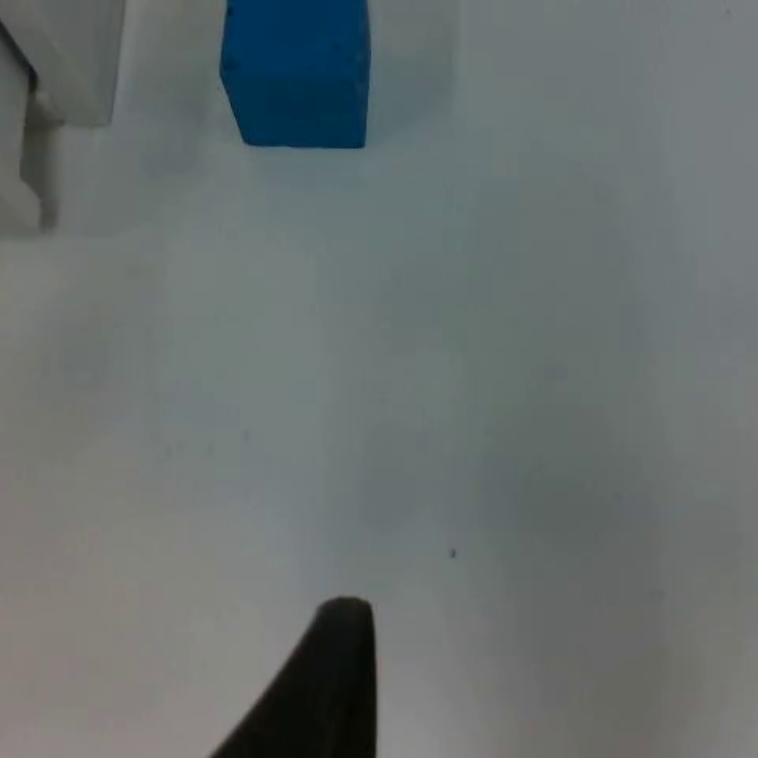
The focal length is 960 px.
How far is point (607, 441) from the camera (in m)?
0.36
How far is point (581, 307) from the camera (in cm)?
37.8
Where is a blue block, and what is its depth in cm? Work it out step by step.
Location: (296, 59)
Edge pixels: (221, 74), (368, 74)
Size in pixels = 368 - 221 = 147 px
Physical size ≈ 5.4 cm
Depth = focal length × physical size / size in pixels = 960 × 5.4 / 147 = 35.3 cm
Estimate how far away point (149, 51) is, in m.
0.42
